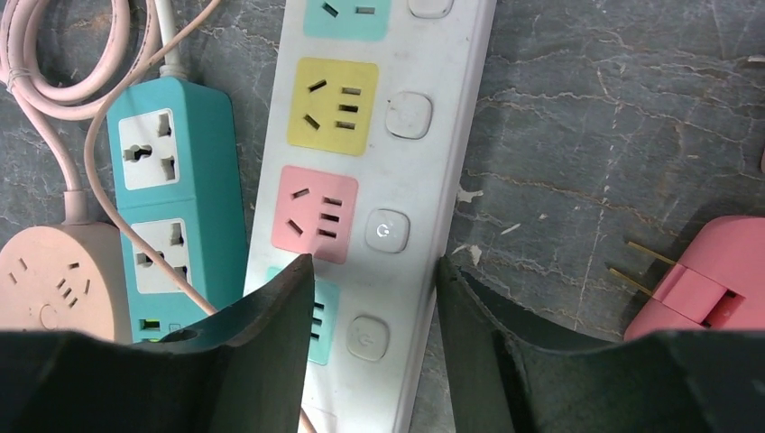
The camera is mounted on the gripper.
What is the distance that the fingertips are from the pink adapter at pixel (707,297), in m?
0.11 m.
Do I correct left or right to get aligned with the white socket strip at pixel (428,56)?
Right.
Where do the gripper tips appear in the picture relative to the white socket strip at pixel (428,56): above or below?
Below.
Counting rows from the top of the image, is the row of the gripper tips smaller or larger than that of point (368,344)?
Smaller.
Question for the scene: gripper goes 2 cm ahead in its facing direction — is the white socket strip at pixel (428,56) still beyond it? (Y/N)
Y.
